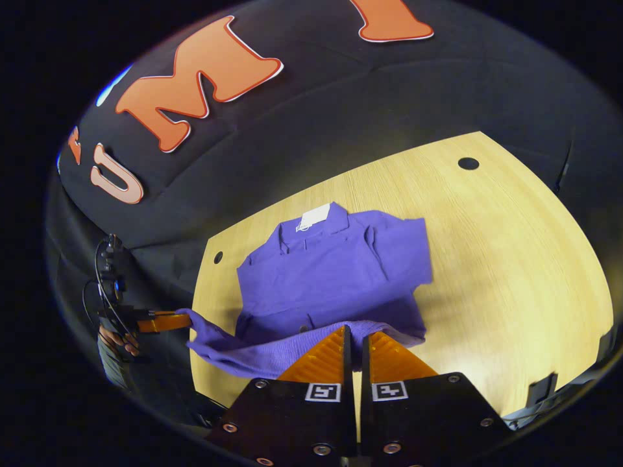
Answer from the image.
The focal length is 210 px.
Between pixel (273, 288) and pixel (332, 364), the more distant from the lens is pixel (273, 288).
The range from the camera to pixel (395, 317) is 28.0 cm.
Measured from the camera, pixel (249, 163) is 50.0 cm away.
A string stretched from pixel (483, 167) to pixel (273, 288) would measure 58.7 cm.
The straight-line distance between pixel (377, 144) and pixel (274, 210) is 38.6 cm.
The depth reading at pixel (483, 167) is 34.3 cm.
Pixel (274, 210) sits 66.8 cm from the camera.
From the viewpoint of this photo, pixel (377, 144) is 48.1 cm away.
